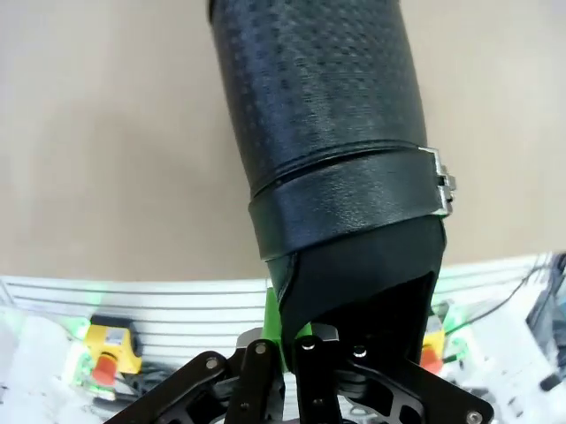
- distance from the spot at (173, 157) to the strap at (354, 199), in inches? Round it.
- It comes to 5 inches.
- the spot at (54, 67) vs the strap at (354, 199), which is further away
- The spot at (54, 67) is farther.
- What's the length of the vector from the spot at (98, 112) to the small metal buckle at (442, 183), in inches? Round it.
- Roughly 7 inches in a straight line.
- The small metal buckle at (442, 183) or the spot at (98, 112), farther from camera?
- The more distant is the spot at (98, 112).
